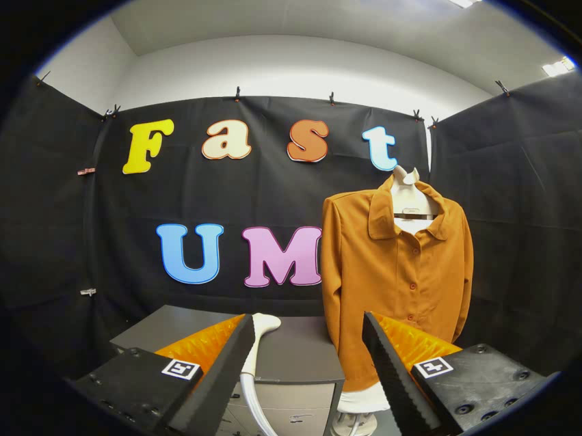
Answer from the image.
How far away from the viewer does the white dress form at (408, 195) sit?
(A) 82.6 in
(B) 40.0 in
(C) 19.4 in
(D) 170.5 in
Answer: C
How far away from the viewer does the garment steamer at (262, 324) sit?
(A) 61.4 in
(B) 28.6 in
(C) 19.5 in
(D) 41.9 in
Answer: C
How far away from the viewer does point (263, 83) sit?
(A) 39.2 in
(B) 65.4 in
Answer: A
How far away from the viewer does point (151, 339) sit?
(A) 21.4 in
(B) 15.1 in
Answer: B
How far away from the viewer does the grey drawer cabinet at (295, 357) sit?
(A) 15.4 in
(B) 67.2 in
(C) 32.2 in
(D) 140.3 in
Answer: A
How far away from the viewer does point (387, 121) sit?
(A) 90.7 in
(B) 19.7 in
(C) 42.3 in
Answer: C
